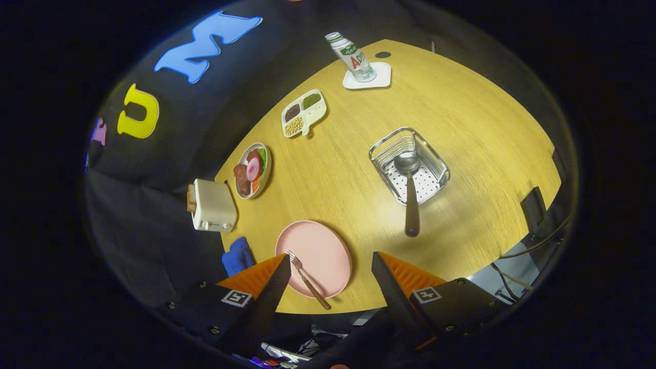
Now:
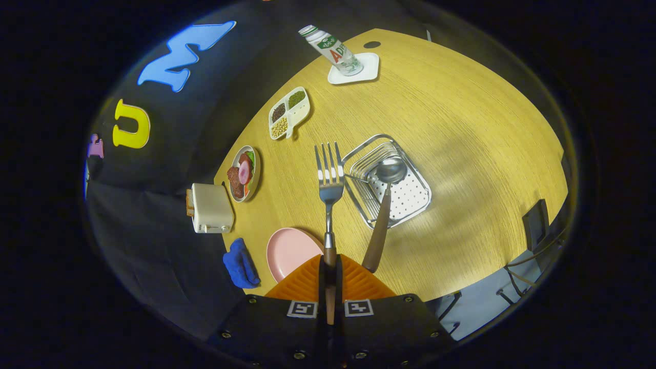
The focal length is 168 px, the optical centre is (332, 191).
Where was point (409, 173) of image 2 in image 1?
[422, 166]
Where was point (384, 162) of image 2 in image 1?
[401, 155]
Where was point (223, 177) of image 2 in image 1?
[227, 175]
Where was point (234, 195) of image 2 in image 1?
[241, 191]
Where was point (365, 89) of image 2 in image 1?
[378, 95]
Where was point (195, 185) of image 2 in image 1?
[197, 181]
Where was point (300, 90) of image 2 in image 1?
[315, 93]
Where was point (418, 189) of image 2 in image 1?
[431, 179]
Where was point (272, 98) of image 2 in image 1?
[285, 99]
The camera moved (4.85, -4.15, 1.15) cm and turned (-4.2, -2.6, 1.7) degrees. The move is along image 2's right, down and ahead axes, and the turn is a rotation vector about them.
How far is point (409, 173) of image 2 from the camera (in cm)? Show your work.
Match in image 1: (422, 166)
Lens distortion: too large to triangulate
Depth by eye ≈ 23.5 cm
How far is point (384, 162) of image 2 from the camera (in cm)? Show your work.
Match in image 1: (401, 155)
Lens distortion: too large to triangulate
Depth by eye ≈ 24.2 cm
